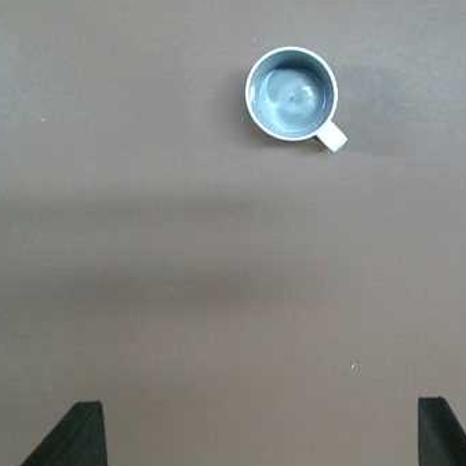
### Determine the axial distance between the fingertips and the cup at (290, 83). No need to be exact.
410 mm.

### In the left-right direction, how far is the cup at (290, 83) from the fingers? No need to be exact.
Right by 6 mm.

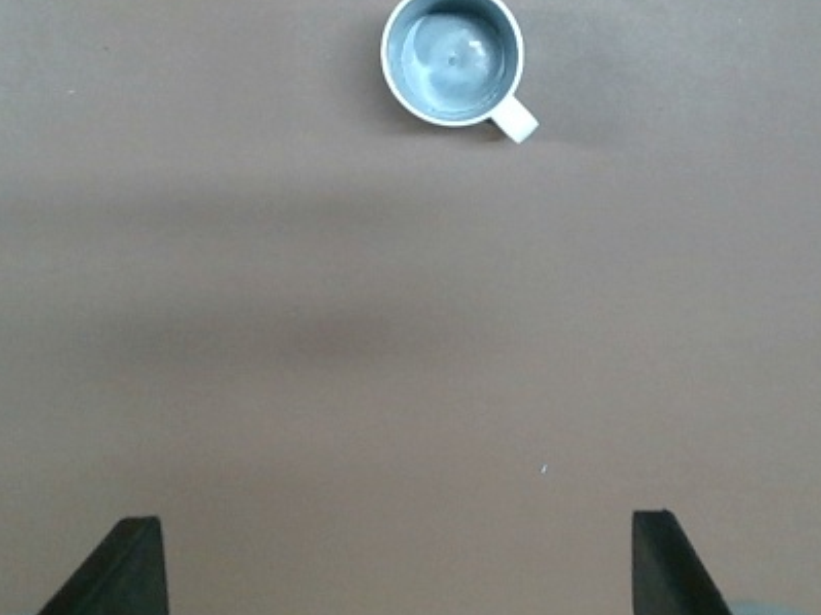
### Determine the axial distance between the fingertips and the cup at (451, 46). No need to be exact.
392 mm.

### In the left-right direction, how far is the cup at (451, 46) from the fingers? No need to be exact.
Right by 13 mm.

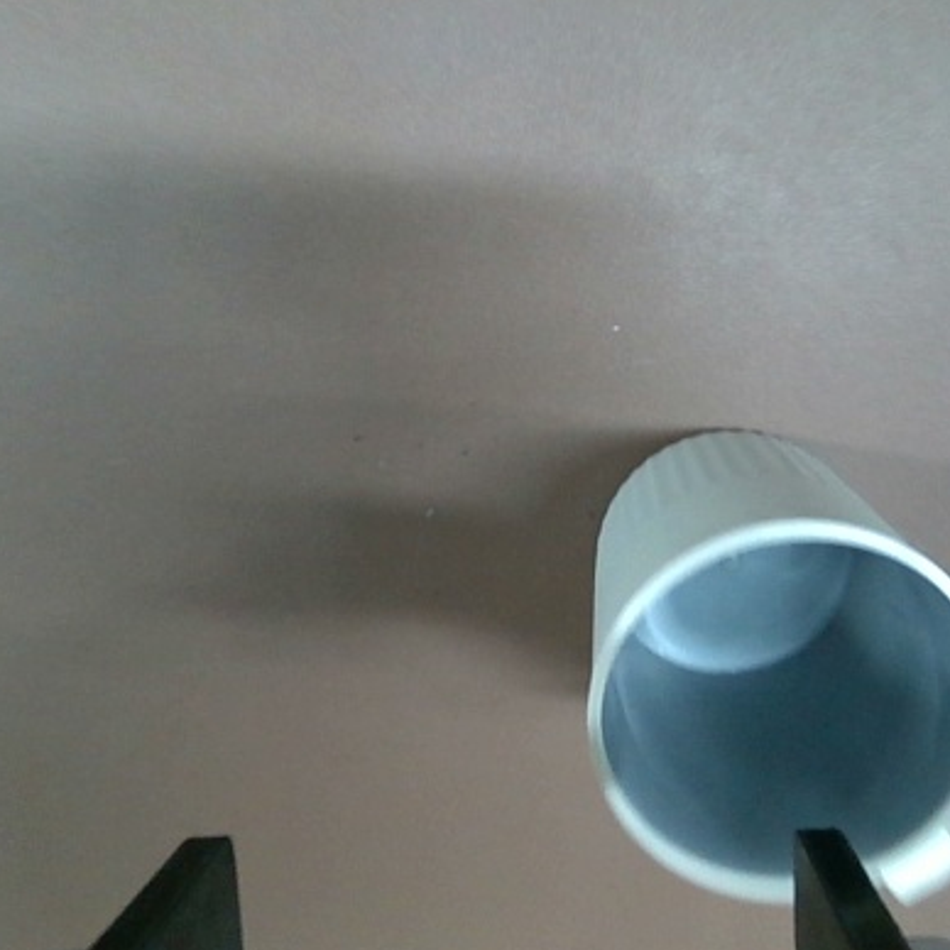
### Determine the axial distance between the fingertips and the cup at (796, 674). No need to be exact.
102 mm.

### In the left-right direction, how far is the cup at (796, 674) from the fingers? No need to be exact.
Right by 72 mm.

